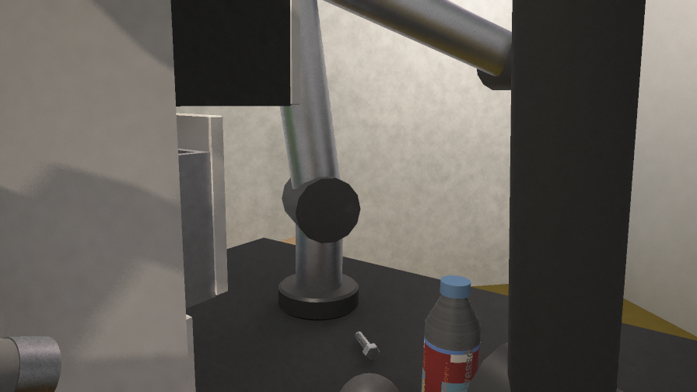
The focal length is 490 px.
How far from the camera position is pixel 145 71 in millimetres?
324

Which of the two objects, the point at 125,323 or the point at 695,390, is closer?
the point at 125,323

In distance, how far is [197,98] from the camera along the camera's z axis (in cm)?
37.3

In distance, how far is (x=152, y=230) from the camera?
343mm

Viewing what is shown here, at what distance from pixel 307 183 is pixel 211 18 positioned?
36.1 centimetres

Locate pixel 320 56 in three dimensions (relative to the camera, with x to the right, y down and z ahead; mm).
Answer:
(-39, -199, 700)

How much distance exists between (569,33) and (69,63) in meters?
0.28

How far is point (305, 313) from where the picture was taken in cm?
73.8

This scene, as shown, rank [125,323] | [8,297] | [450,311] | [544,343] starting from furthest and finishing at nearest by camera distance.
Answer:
[450,311], [125,323], [544,343], [8,297]

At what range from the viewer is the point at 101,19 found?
0.971 ft

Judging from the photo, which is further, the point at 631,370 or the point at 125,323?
the point at 631,370

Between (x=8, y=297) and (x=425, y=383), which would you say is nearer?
(x=8, y=297)

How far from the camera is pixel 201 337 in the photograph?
0.68 metres

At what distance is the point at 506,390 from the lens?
349mm

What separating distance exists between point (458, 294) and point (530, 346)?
0.17 meters

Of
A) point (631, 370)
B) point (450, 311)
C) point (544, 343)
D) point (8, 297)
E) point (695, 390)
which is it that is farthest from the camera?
point (631, 370)

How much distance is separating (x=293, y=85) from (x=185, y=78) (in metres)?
0.12

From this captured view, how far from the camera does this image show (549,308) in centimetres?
30.1

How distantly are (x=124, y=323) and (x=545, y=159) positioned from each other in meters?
0.29

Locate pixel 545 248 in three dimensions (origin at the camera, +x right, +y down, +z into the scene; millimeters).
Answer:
(118, 31, 294)

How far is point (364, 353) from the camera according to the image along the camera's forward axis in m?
0.63

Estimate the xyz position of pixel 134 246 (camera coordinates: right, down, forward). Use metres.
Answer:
(-0.145, 0.034, 0.334)

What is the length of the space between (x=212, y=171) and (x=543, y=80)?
0.821 ft
